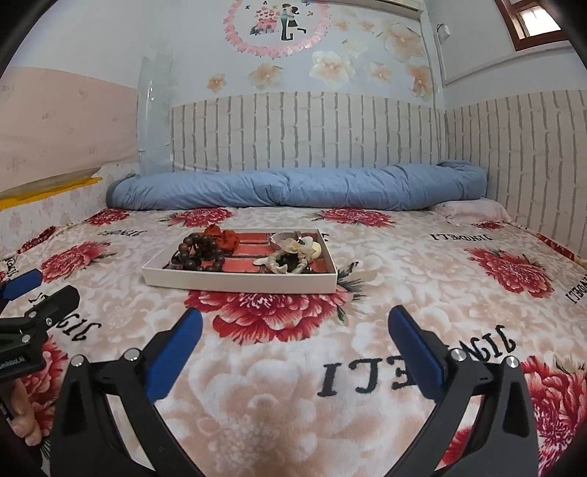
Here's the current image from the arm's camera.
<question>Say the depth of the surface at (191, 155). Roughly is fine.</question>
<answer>50 inches</answer>
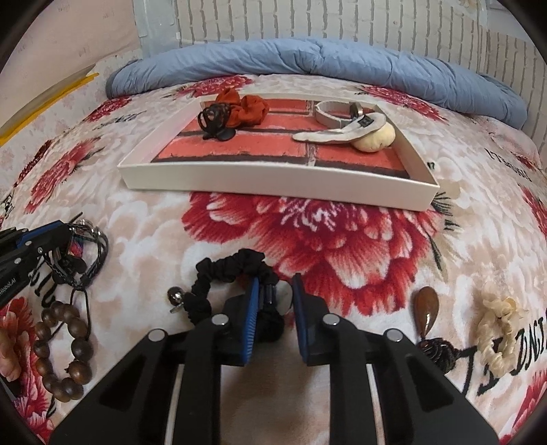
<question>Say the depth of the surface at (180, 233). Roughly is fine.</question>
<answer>7 inches</answer>
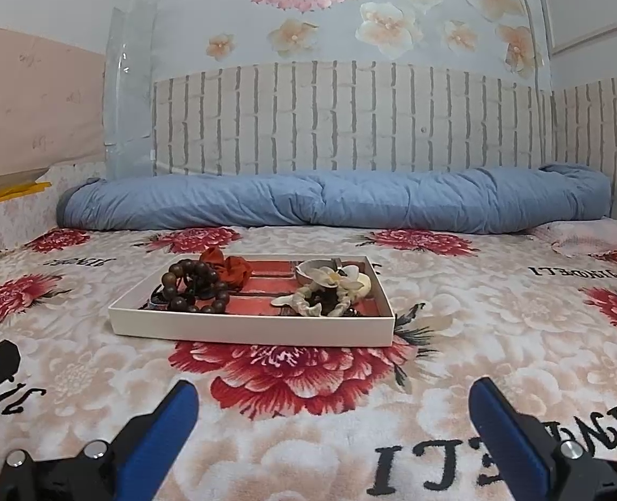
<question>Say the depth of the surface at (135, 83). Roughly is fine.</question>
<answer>50 inches</answer>
